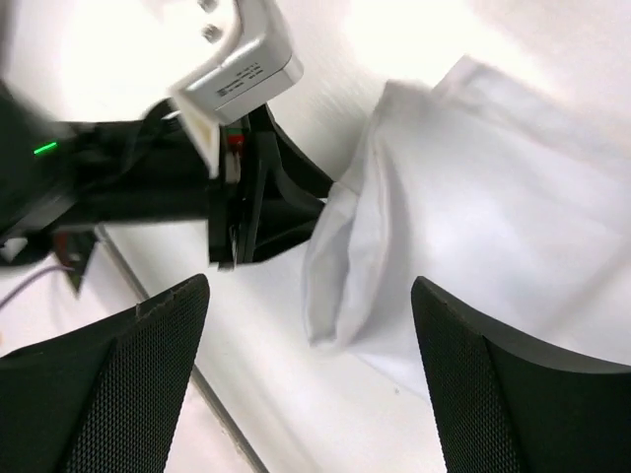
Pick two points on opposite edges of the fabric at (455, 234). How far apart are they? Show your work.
True span ≈ 17.4 cm
Edges: (343, 176), (606, 313)
Span in the image = sqrt((606 - 343)^2 + (313 - 176)^2) = 297 px
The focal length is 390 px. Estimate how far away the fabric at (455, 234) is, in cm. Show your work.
Depth = focal length * true span / span in the image = 390 * 17.4 / 297 = 22.8 cm
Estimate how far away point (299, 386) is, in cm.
35.8
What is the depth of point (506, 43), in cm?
22.3
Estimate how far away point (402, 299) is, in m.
0.27
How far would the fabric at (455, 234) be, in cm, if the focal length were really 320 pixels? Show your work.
Depth = focal length * true span / span in the image = 320 * 17.4 / 297 = 18.7 cm
